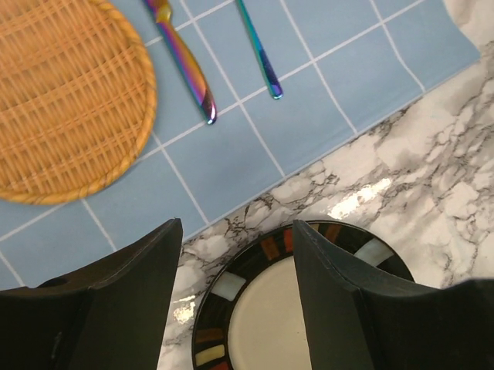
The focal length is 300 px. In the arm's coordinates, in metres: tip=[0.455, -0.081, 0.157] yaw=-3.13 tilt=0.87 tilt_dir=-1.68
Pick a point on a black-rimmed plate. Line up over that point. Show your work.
Black-rimmed plate: pixel (249, 327)
Going straight down, the gripper lands at: (222, 207)
Error right in the picture ~ 0.025 m
Error up in the picture ~ -0.114 m
Picture right, in the arm's axes = (cos(yaw), sin(yaw)) = (cos(-3.13), sin(-3.13)) = (-1.000, -0.012)
Picture up, in the arm's axes = (-sin(yaw), cos(yaw)) = (0.012, -1.000)
Move = error right * picture right + error up * picture up = 0.025 * (-1.000, -0.012) + (-0.114) * (0.012, -1.000) = (-0.026, 0.114) m
Target = tip + move = (0.455, -0.081) + (-0.026, 0.114) = (0.429, 0.033) m
Distance to move = sqrt((-0.026)**2 + 0.114**2) = 0.117 m
Lined up before the move (within 0.02 m)? 0.117 >= 0.02, so no
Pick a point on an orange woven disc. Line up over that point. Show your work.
Orange woven disc: pixel (78, 82)
Going straight down, the gripper lands at: (222, 207)
Error right in the picture ~ -0.119 m
Error up in the picture ~ 0.106 m
Picture right, in the arm's axes = (cos(yaw), sin(yaw)) = (cos(-3.13), sin(-3.13)) = (-1.000, -0.012)
Picture up, in the arm's axes = (-sin(yaw), cos(yaw)) = (0.012, -1.000)
Move = error right * picture right + error up * picture up = -0.119 * (-1.000, -0.012) + 0.106 * (0.012, -1.000) = (0.120, -0.105) m
Target = tip + move = (0.455, -0.081) + (0.120, -0.105) = (0.575, -0.186) m
Distance to move = sqrt(0.120**2 + (-0.105)**2) = 0.159 m
Lined up before the move (within 0.02 m)? 0.159 >= 0.02, so no
